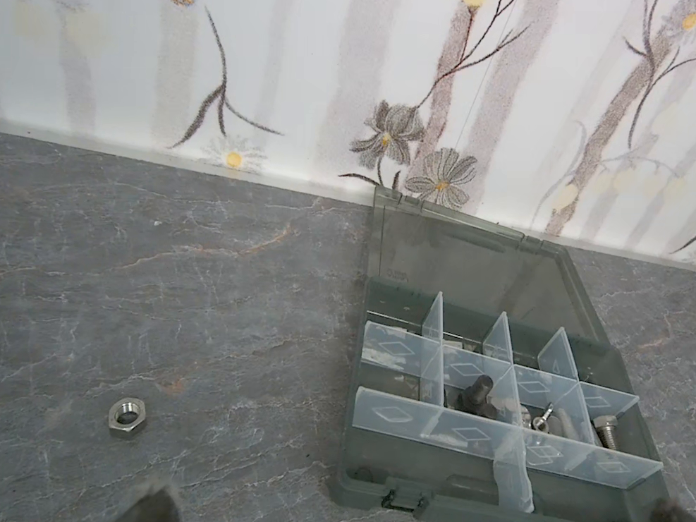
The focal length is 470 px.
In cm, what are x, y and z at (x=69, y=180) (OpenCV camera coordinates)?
(-28.5, -7.9, 53.4)

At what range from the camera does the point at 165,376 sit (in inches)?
16.32

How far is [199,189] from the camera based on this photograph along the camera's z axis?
0.575 m

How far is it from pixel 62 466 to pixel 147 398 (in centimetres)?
6.5

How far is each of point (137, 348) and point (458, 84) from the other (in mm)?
449

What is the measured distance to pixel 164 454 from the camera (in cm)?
37.4

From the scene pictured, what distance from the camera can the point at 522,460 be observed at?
37.6cm

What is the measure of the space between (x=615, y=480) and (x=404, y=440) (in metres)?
0.209

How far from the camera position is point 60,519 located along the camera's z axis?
13.17 inches

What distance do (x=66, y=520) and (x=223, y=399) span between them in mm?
120

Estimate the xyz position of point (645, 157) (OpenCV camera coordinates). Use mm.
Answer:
(455, -147, 663)

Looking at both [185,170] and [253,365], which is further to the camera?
[185,170]

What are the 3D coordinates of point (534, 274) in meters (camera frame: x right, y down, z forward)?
(0.263, 0.017, 0.630)

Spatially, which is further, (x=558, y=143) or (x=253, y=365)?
(x=558, y=143)

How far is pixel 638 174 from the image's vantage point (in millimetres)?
682

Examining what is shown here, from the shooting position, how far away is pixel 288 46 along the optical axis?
0.550 m

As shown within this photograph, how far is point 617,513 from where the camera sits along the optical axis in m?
0.421

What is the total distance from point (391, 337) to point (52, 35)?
46.2 centimetres

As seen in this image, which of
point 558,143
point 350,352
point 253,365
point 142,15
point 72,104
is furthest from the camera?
point 558,143

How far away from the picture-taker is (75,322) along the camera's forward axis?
1.408 feet

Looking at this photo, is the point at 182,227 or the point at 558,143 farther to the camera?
the point at 558,143

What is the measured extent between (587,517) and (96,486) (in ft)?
1.312

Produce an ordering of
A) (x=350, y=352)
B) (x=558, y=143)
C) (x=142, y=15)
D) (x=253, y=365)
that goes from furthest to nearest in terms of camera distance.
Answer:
(x=558, y=143) → (x=142, y=15) → (x=350, y=352) → (x=253, y=365)
